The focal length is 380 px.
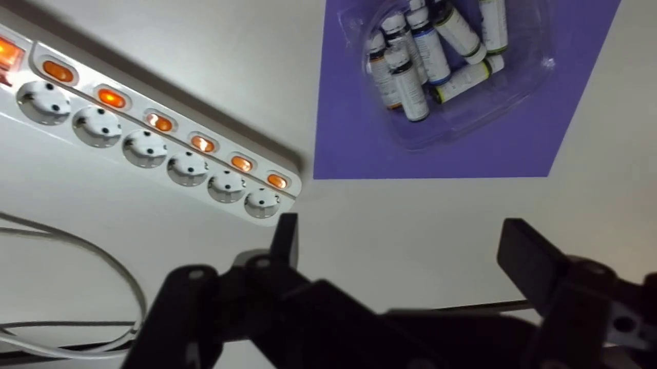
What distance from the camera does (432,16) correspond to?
0.358 m

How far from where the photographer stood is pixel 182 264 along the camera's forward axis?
47.3cm

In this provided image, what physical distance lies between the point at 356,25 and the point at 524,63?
0.197 meters

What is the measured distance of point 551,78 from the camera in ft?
1.454

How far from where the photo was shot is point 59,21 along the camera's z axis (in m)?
0.322

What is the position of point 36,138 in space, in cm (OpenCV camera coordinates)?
(-28.3, -4.6, 36.3)

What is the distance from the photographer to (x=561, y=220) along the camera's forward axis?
575 millimetres

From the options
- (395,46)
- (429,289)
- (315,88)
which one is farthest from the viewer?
(429,289)

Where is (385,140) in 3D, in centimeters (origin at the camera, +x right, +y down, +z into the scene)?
(6.5, -5.4, 44.3)

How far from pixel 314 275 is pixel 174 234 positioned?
0.196 m

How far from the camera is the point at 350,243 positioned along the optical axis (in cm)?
51.3

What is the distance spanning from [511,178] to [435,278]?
0.191 meters

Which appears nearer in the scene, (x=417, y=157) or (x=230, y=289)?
(x=230, y=289)

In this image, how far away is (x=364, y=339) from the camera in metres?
0.077

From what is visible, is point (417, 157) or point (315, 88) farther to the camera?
point (417, 157)

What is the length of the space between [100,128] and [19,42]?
8.7 cm

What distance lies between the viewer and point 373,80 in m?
0.386

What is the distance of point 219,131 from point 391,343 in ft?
1.080

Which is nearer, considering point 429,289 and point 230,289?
point 230,289

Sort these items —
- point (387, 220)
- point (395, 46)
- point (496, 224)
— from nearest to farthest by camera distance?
point (395, 46)
point (387, 220)
point (496, 224)

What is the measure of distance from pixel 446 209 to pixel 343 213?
145 mm

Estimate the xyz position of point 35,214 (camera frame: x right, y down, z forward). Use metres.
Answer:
(-0.314, 0.031, 0.402)

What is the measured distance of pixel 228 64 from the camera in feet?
1.199
